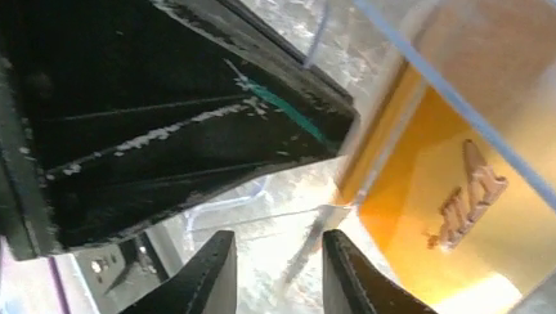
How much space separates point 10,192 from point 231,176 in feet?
0.169

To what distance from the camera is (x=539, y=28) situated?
0.426ft

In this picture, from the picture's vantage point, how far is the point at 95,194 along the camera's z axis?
0.414ft

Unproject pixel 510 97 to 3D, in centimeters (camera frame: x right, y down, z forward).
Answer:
(5.7, -1.5, 13.7)

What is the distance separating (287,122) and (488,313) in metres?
0.084

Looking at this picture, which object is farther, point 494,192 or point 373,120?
point 373,120

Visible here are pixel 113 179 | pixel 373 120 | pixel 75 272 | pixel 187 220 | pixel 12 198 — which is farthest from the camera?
pixel 75 272

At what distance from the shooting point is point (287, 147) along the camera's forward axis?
0.140m

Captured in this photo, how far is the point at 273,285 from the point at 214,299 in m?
0.148

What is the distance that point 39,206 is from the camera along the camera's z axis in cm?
10.7

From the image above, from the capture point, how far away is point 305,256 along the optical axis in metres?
0.221

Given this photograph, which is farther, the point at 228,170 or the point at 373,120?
the point at 373,120

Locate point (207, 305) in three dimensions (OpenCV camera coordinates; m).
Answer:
(-0.012, 0.025, 0.092)

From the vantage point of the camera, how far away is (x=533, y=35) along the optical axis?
0.430 feet

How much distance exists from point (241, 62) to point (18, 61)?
4.4cm

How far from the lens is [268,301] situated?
9.81 inches

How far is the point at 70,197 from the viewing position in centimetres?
12.3

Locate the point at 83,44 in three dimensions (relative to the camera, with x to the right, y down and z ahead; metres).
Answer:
(-0.036, -0.021, 0.105)

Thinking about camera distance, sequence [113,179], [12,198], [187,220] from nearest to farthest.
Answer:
[12,198], [113,179], [187,220]

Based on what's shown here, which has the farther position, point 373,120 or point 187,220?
point 187,220

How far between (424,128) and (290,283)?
102 millimetres

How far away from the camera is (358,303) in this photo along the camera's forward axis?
0.093m

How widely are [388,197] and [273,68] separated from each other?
0.074 meters
